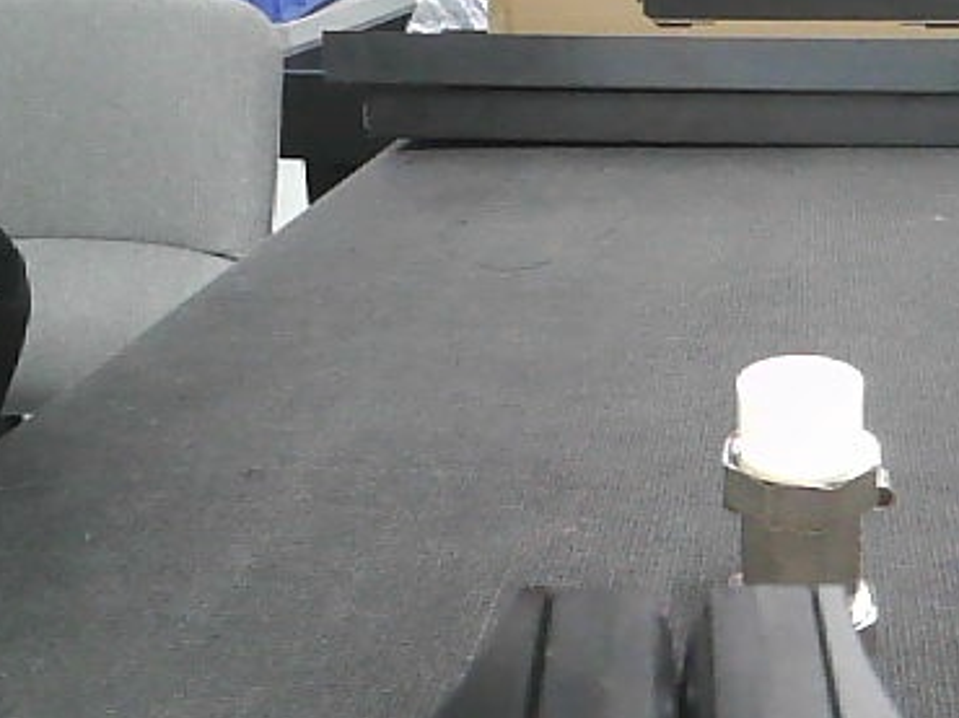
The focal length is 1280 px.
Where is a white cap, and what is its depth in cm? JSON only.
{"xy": [799, 436], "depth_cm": 31.6}
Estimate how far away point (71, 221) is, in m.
1.307
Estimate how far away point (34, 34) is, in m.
1.285
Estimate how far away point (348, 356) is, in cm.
57.2
